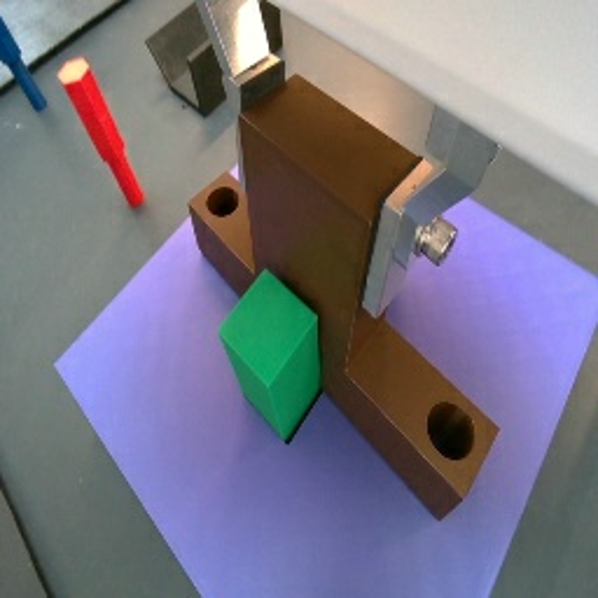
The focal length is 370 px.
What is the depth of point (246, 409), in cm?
19.5
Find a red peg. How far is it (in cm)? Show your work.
Position in the image: (78, 78)
Edges: (92, 140), (114, 127)
Apparent size = √((114 - 92)² + (140 - 127)²) = 26 px
Real size ≈ 1.9 cm
Depth = focal length · real size / apparent size = 370 · 1.9 / 26 = 27.0 cm
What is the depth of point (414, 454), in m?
0.159
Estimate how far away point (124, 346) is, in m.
0.217
